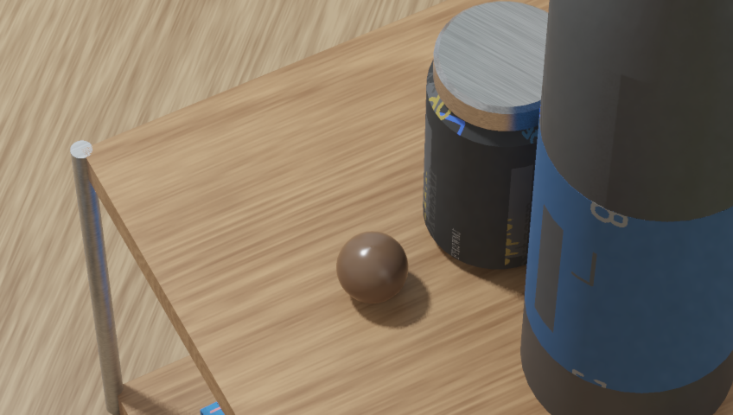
Operator: Compare the point at <87, 297> with the ball at <372, 267>: which one is closer to the camera?
Robot: The ball at <372, 267>
Operator: Compare the jar at <484, 132> with the point at <595, 73>: which one is closer to the camera?
Robot: The point at <595, 73>
Operator: Compare the point at <101, 360> with the point at <645, 354>: which one is closer to the camera?
Robot: The point at <645, 354>
Operator: Compare the point at <181, 399> with the point at <375, 366>: which one is closer to the camera?
Robot: The point at <375, 366>
